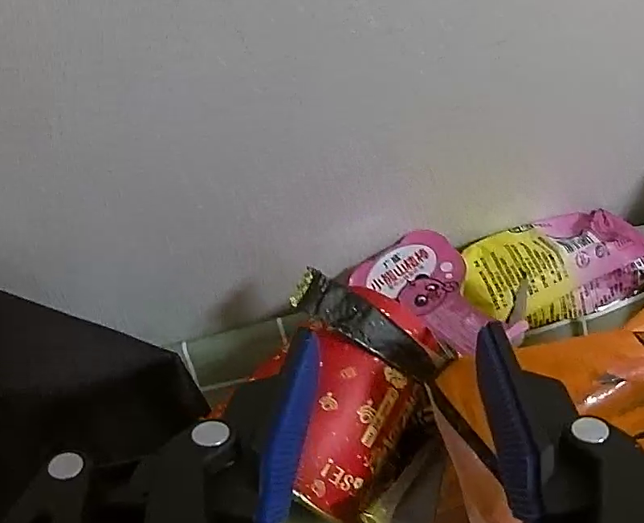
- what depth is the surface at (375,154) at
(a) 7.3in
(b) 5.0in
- a
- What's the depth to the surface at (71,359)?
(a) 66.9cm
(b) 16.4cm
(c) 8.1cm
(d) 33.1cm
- b
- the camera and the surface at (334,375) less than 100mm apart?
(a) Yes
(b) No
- b
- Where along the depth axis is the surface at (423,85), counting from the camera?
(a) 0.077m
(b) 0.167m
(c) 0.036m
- b
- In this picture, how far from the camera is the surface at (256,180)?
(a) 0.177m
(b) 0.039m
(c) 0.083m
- a
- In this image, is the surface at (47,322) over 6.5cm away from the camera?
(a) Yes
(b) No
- a
